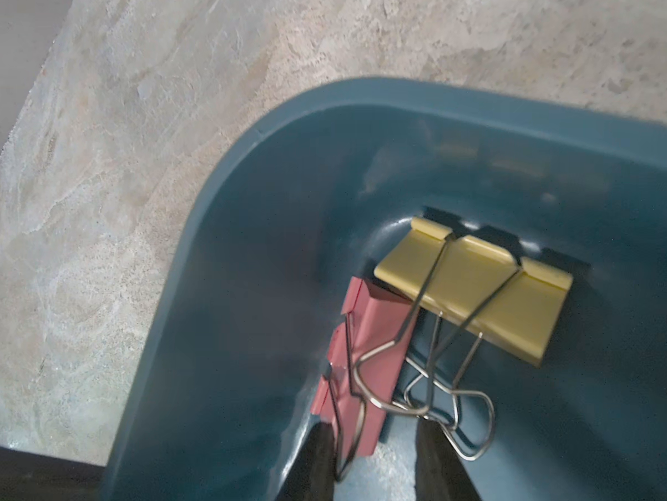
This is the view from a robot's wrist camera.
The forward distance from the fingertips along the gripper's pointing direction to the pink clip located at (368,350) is 27 millimetres.
